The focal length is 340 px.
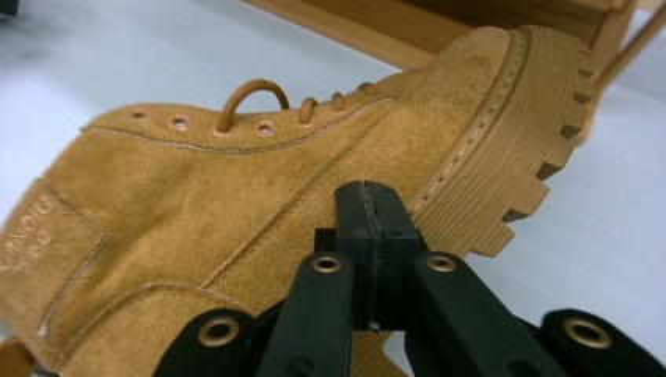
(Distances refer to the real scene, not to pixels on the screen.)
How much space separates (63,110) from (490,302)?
0.33m

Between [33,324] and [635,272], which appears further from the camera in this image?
[635,272]

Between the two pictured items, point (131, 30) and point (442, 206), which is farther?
point (131, 30)

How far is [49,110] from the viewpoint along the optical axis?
0.27m

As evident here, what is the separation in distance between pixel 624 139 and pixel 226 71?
0.32 m

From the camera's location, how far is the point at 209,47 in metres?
0.31

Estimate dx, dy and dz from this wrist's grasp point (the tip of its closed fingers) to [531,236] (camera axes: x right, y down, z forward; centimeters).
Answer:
(12.0, 2.2, 10.7)

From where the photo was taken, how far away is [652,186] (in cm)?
23.5

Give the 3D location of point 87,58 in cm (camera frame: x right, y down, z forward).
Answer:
(-21.8, -11.6, 30.1)

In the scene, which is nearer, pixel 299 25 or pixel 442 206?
pixel 442 206

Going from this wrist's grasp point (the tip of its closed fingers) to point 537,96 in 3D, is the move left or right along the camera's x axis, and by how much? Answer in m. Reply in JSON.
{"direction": "right", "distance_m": 0.066}

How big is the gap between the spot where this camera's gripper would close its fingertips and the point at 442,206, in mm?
28

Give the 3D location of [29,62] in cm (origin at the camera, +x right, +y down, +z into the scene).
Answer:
(-26.9, -11.3, 30.1)

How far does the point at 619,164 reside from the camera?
0.24 meters

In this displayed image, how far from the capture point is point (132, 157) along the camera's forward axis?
157 millimetres

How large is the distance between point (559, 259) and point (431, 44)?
7.86 inches

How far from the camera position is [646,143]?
25.3cm

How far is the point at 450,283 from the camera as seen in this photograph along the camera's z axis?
2.57 inches

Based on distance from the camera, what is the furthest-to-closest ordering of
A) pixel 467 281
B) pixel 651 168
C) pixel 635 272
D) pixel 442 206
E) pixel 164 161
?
pixel 651 168, pixel 635 272, pixel 164 161, pixel 442 206, pixel 467 281

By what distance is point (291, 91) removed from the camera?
278mm

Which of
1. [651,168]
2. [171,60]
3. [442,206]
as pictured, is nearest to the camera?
[442,206]

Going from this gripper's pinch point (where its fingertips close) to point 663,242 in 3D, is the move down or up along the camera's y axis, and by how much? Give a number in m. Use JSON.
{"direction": "down", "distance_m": 0.026}

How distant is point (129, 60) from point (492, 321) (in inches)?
13.66

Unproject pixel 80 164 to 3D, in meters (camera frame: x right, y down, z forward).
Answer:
(-0.115, -0.012, 0.155)

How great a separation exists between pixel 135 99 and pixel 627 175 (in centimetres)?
37.7

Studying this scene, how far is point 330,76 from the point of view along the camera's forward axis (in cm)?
28.7

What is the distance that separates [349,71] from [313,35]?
0.188 feet
